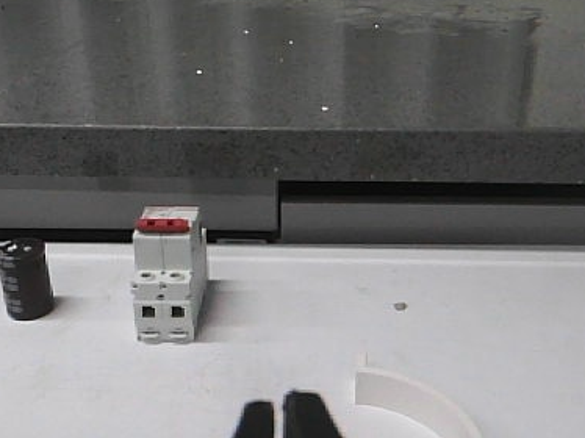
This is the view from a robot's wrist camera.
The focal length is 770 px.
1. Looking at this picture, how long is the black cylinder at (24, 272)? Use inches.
about 2 inches
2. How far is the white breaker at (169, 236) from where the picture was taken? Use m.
about 0.46 metres
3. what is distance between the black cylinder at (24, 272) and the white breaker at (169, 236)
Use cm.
about 10 centimetres
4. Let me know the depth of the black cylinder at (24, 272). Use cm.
about 48 centimetres
